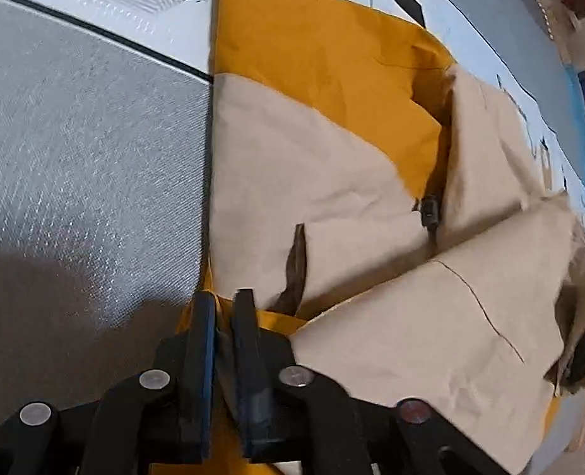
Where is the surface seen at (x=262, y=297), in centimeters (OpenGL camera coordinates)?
(-1.4, -2.8, -18.3)

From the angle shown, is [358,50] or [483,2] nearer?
[358,50]

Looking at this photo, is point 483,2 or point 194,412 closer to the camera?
point 194,412

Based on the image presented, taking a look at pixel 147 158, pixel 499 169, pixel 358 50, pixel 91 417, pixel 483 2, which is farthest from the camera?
pixel 483 2

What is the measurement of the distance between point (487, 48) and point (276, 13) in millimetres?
457

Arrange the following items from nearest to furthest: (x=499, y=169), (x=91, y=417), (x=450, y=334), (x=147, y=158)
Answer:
(x=91, y=417), (x=147, y=158), (x=450, y=334), (x=499, y=169)

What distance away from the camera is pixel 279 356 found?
3.76 inches

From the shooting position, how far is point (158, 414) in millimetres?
73

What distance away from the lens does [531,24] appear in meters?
0.84

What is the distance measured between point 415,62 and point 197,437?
0.30 meters

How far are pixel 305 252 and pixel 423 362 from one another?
3.47 inches

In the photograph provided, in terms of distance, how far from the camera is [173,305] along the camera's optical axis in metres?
0.17

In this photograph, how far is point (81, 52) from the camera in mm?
150

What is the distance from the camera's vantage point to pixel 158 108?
17.4 cm

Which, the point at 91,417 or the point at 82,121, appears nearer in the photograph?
the point at 91,417

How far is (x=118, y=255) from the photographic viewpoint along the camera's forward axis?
158 millimetres

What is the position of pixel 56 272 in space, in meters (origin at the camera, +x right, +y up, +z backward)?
(-0.097, -0.016, -0.140)

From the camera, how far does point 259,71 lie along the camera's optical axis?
186 millimetres

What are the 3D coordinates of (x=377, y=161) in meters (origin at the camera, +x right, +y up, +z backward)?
(0.051, 0.044, -0.224)

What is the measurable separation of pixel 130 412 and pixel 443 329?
17.6 cm

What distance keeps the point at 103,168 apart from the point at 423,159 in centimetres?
19.7

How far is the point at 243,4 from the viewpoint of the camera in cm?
19.1

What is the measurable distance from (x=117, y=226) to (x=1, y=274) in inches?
2.21
